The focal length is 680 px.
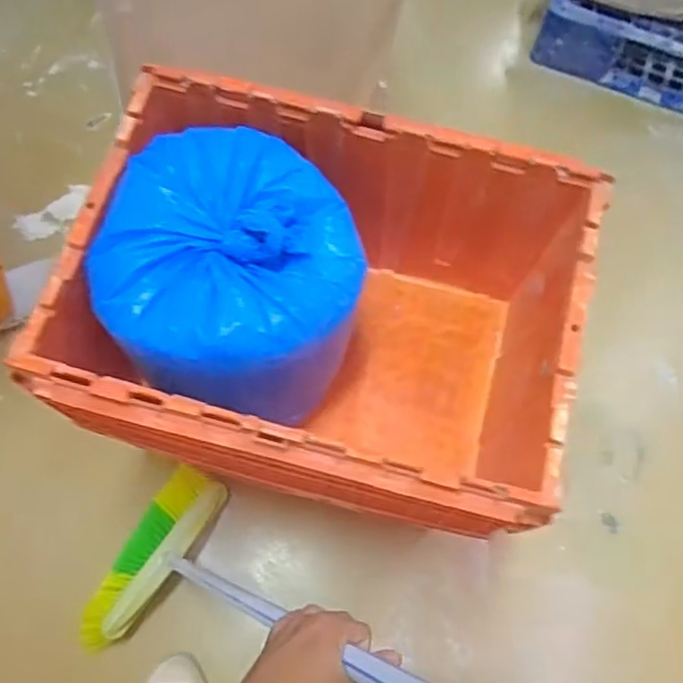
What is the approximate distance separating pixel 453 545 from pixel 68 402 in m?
0.812

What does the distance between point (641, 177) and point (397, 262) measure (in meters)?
1.077

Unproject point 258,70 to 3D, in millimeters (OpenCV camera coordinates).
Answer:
(-128, -418, 1060)

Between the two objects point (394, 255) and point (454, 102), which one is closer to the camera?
point (394, 255)

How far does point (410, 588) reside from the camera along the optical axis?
1309mm

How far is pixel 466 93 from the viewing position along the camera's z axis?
212.4 cm

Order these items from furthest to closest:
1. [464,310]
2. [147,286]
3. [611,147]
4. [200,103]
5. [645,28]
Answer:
1. [611,147]
2. [645,28]
3. [464,310]
4. [200,103]
5. [147,286]

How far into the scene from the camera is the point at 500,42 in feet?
6.456

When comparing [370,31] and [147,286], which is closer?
[147,286]

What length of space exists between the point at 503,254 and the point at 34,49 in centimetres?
138.5

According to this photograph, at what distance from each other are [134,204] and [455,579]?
0.888 metres

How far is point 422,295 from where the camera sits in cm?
111.5

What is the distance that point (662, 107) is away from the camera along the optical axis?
1.746 m

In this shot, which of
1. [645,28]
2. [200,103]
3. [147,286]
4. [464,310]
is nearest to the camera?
[147,286]

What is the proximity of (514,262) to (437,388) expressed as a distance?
23.0cm

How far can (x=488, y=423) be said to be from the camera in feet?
3.405

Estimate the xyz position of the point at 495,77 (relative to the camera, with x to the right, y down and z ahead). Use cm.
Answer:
(44.0, -75.1, 195.9)

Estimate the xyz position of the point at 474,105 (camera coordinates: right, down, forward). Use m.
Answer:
(0.406, -0.718, 2.096)

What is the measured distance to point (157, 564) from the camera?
1.177 metres

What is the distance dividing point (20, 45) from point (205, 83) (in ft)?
3.842

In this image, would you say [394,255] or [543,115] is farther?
[543,115]

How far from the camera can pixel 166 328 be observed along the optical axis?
729 mm

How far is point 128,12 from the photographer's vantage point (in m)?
0.884
